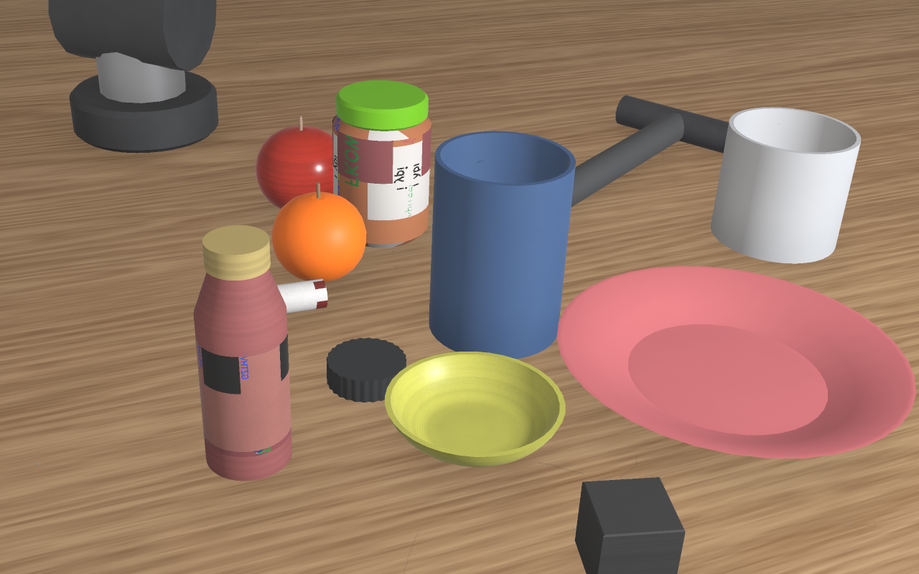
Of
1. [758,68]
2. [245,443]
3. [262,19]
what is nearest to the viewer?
[245,443]

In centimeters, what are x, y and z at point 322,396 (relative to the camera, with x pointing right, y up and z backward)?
(-7.6, -6.0, -60.3)

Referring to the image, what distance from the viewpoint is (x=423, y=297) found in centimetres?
70.3

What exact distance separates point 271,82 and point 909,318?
2.049ft

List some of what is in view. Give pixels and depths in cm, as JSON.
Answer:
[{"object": "plate", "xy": [736, 361], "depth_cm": 64.5}, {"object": "mug", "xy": [499, 242], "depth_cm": 60.4}]

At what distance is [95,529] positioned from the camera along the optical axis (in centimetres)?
50.3

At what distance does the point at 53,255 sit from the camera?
729 mm

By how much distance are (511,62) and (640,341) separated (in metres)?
0.550

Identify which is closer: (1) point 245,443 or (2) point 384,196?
(1) point 245,443

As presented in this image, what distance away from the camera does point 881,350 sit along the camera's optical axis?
0.635 meters

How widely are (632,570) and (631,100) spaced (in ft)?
1.918

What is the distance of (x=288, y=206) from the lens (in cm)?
69.4

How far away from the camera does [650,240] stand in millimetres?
790

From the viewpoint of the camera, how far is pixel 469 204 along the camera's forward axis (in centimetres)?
59.9

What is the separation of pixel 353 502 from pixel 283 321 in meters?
0.095

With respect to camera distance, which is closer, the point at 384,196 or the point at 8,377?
the point at 8,377

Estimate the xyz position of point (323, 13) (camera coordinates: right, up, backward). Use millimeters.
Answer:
(-158, 319, -1269)

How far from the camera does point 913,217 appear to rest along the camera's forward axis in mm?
845
